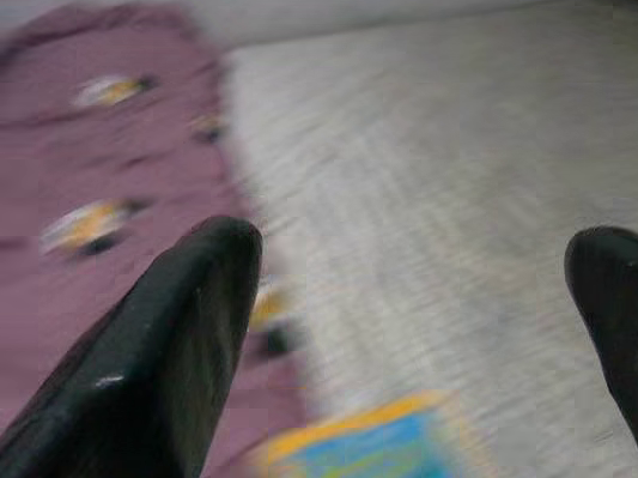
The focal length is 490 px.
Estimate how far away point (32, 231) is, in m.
0.66
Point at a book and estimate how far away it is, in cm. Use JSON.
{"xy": [402, 451], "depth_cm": 40.7}
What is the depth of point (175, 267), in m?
0.07
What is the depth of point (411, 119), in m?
0.90
